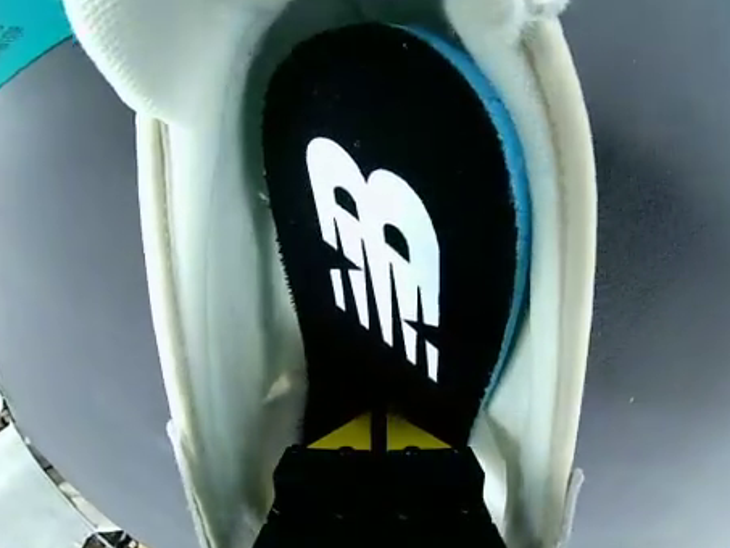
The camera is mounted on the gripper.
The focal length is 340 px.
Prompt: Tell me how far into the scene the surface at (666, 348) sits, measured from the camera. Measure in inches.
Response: 4.4 in

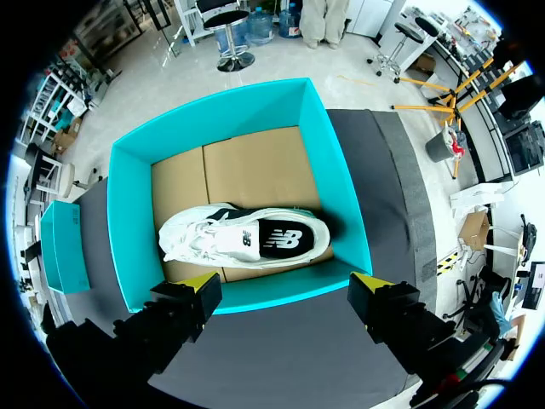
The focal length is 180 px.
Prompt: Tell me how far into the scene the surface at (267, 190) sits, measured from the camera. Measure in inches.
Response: 13.1 in

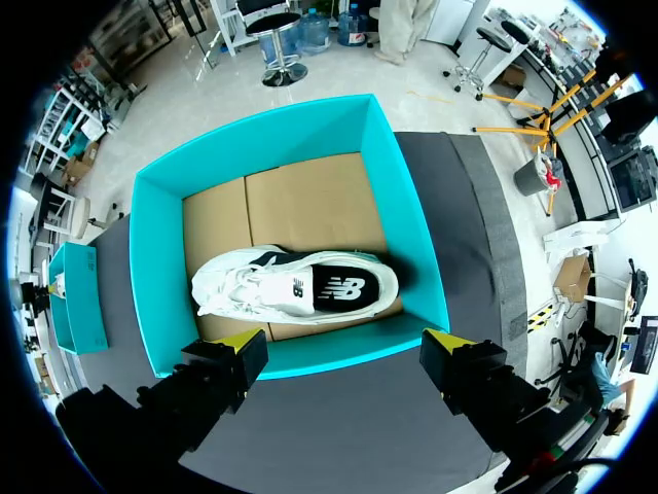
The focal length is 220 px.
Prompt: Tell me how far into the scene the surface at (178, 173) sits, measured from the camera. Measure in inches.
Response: 9.7 in

